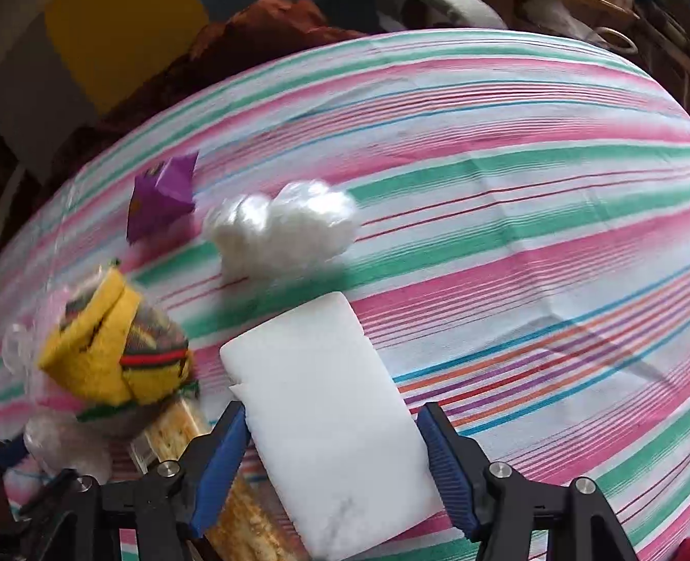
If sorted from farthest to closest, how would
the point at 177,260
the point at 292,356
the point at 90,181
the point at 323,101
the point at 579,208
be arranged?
1. the point at 90,181
2. the point at 323,101
3. the point at 177,260
4. the point at 579,208
5. the point at 292,356

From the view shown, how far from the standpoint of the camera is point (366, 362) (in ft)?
0.372

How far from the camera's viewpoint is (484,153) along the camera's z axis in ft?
0.538

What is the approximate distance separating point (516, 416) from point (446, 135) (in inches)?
6.27

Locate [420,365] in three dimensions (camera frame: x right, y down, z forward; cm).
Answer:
(3.2, 3.5, 12.8)

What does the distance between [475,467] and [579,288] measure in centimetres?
10.9

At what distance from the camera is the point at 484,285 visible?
136 millimetres

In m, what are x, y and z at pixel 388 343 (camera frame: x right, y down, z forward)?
(0.019, 0.027, 0.134)

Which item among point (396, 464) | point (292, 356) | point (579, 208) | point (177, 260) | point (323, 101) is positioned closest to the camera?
point (396, 464)

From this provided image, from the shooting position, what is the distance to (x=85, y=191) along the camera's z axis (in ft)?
0.783

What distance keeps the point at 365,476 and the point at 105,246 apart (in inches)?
9.51

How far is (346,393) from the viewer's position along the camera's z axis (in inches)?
4.23

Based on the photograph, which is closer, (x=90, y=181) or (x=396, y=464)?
(x=396, y=464)

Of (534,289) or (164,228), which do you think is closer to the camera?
(534,289)

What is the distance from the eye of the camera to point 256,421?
10.3cm

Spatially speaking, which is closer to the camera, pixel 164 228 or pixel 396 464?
pixel 396 464

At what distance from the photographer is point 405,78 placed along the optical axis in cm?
20.2

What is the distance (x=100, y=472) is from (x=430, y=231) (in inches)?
9.61

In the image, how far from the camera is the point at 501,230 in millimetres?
144

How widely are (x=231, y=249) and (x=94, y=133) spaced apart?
56.3 centimetres

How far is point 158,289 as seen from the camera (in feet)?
0.553

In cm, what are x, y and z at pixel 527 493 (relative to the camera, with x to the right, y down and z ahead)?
(4.8, 5.2, 5.6)
